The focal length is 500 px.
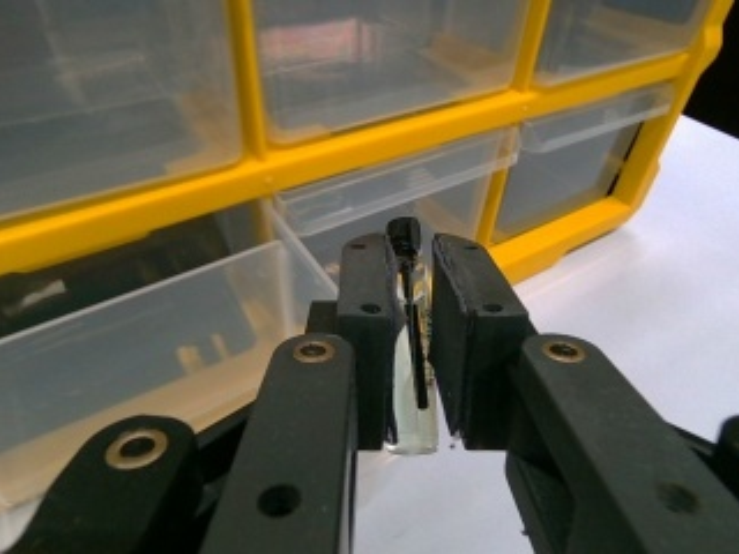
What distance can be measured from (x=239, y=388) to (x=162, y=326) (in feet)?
0.18

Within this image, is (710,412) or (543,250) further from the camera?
(543,250)

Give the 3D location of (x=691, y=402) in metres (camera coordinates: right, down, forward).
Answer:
(0.161, 0.063, 0.246)

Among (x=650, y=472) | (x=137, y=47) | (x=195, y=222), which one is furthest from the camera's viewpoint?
(x=195, y=222)

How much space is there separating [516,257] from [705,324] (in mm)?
118

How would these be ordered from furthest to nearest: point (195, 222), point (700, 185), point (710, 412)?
point (700, 185)
point (710, 412)
point (195, 222)

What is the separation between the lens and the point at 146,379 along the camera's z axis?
0.17 meters

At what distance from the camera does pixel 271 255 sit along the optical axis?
0.554 ft

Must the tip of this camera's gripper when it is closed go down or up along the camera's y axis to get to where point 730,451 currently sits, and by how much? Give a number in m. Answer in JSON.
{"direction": "down", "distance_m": 0.019}

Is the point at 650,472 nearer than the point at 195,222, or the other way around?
the point at 650,472

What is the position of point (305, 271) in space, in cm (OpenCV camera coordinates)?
(-2.0, -0.2, 16.2)

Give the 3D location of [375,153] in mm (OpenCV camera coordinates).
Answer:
(2, -46, 189)

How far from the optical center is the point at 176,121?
0.482ft

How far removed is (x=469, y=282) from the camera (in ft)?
0.29

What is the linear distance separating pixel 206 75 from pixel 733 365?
290 mm

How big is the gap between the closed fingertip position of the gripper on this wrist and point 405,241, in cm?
1.4

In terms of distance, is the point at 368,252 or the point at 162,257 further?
the point at 162,257

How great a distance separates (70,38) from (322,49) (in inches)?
2.75

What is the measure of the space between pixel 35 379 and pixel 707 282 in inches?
13.88

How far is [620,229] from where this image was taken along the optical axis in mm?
348

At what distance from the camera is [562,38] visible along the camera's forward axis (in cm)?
20.8

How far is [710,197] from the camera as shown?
15.06 inches

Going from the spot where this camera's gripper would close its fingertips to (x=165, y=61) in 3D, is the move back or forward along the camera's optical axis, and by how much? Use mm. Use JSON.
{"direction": "forward", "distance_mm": 25}

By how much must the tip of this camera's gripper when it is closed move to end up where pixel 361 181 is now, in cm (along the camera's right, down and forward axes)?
(-1.4, -3.8, 7.9)

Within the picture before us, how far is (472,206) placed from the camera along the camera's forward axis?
25.3 cm

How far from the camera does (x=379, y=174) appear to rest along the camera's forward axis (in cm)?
19.3

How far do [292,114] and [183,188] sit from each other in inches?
1.68
